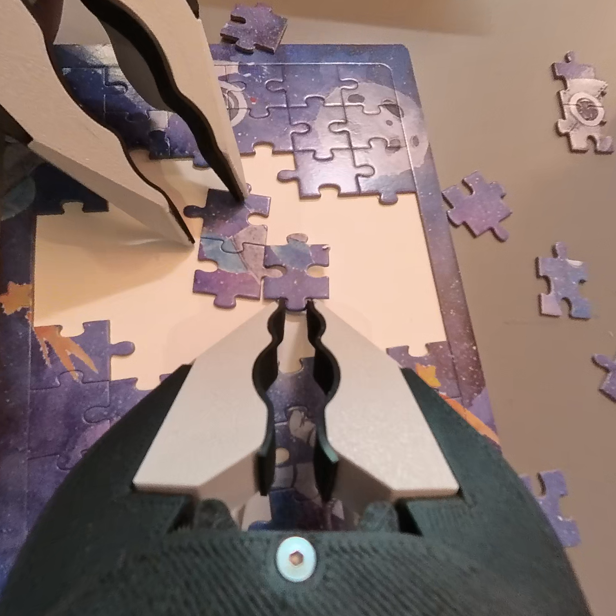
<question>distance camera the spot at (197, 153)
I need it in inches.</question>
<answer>6.8</answer>
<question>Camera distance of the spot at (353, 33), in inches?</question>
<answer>8.2</answer>
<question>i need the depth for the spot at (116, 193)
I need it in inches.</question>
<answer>5.0</answer>
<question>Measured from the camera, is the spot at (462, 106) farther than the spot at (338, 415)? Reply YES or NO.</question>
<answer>YES</answer>
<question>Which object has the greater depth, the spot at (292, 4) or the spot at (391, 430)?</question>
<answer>spot at (292, 4)</answer>
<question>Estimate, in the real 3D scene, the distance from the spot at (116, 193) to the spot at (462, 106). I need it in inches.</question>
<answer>7.7</answer>
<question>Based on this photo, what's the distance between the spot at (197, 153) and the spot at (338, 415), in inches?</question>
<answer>6.1</answer>
